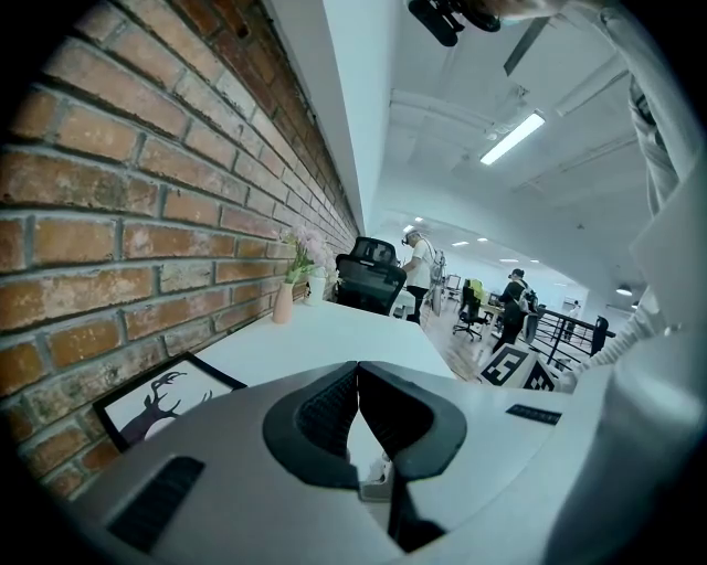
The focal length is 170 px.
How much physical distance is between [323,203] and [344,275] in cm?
52.9

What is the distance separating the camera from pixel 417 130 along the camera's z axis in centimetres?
184.8

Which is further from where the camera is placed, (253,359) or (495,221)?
(495,221)

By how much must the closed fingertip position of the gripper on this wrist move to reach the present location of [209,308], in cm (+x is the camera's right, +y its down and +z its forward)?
(-30.8, 0.3, 17.1)

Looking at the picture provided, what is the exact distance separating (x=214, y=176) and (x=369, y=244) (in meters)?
0.928

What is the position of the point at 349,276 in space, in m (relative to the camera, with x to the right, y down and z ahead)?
(-0.033, -0.035, 1.166)

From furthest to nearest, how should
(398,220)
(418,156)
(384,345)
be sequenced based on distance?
(398,220)
(418,156)
(384,345)

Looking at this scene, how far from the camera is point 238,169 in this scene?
26.0 cm

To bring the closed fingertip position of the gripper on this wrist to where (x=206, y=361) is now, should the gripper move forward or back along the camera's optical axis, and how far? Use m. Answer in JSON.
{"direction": "forward", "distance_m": 0.128}

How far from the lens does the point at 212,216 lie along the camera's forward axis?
244 millimetres

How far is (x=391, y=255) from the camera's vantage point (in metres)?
1.070

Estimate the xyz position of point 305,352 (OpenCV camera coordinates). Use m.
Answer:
(-0.117, 0.172, 0.376)

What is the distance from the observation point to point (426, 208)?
2.862 m

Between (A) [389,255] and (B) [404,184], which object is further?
(B) [404,184]

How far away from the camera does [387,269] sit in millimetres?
1046

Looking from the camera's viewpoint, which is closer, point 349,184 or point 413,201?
point 349,184

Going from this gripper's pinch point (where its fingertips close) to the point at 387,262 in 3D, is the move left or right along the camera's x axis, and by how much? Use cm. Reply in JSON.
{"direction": "right", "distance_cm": 20.8}

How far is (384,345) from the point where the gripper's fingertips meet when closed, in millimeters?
425

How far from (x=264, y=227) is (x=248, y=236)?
0.067 meters

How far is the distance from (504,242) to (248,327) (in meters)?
4.258

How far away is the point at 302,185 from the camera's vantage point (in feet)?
1.779

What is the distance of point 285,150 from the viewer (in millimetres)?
380

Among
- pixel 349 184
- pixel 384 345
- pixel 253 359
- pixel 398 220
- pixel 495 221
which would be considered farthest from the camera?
pixel 398 220

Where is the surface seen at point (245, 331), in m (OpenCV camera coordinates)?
(-0.283, 0.132, 0.383)

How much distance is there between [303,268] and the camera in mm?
466

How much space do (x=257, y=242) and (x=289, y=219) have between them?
174mm

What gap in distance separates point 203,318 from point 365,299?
1.003 meters
